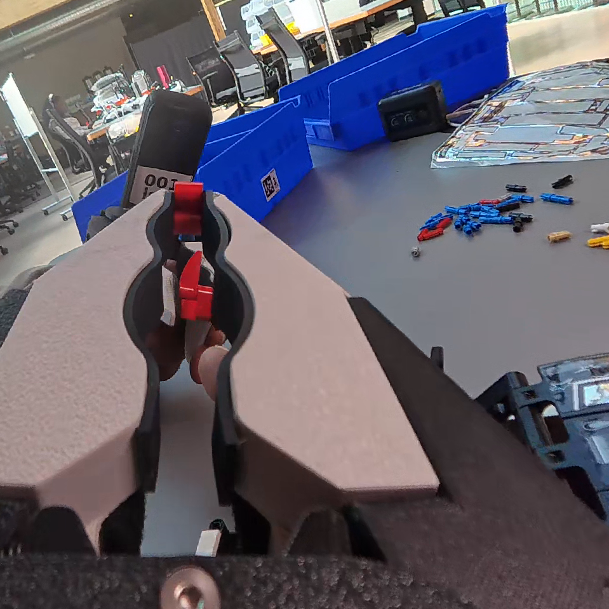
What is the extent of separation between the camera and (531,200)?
43.9 centimetres

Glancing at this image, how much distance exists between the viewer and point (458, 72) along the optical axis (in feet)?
2.47

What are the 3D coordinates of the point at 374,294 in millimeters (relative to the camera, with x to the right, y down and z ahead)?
(45, -12, 394)

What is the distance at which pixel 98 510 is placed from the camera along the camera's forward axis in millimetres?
70

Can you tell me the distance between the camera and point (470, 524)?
0.07 meters

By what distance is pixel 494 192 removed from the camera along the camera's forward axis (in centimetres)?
47.8

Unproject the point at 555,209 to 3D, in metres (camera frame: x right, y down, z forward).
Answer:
(0.176, -0.076, 0.419)

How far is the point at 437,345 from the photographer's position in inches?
12.80

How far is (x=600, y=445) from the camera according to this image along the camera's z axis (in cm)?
15.7

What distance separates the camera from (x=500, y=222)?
0.42 meters

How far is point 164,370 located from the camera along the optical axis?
318mm
